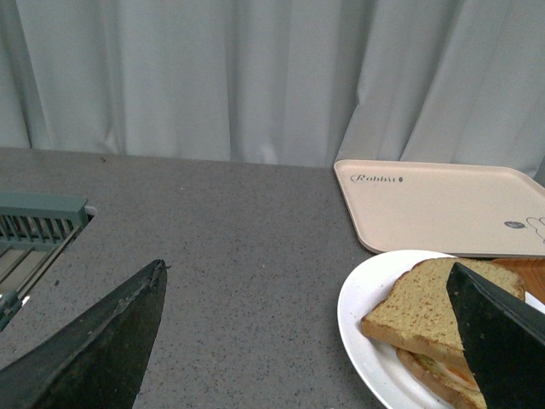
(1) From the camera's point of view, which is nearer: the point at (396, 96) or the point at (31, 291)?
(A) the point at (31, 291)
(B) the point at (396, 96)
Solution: A
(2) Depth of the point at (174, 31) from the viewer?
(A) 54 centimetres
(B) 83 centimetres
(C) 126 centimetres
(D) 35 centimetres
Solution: A
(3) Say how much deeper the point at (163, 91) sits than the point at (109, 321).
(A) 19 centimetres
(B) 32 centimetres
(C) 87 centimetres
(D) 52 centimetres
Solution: D
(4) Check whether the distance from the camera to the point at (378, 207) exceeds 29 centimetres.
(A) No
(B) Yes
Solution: B
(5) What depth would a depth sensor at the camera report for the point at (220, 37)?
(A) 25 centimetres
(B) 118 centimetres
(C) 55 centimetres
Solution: C
